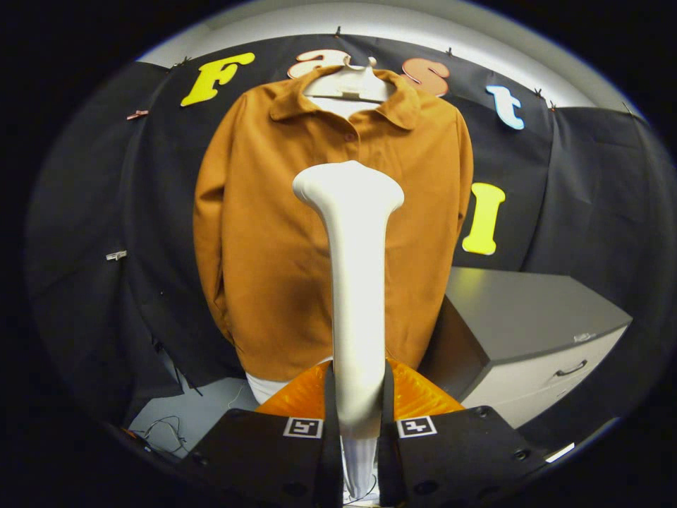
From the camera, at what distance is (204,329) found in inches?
33.93

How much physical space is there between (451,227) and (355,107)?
0.856ft

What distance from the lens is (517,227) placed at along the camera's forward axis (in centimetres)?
74.1

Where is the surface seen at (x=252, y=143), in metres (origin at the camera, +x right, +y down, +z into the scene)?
(-0.133, -0.190, 0.294)

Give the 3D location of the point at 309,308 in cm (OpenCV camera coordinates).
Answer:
(-4.8, 9.9, 35.8)

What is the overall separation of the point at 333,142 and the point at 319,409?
0.340 meters

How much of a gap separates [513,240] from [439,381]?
0.798 metres

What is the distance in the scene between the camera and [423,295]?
335 mm

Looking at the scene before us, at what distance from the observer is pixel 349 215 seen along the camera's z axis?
0.128 metres

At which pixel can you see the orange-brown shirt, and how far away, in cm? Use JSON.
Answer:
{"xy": [257, 247], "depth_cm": 33.1}

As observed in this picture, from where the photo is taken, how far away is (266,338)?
14.02 inches

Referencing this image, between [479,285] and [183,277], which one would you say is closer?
[479,285]

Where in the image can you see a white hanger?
[350, 83]

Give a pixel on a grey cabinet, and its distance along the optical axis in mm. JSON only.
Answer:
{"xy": [526, 317], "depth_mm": 250}

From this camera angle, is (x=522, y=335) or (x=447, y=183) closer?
(x=522, y=335)

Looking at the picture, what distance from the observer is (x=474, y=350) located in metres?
0.213

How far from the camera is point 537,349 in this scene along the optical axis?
17.5 centimetres

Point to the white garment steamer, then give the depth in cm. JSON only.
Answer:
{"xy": [356, 283], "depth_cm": 11.9}

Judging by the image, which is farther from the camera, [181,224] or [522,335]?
[181,224]

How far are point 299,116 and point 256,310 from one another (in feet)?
1.139

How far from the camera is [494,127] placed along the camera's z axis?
0.602 m

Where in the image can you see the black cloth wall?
[96, 283]
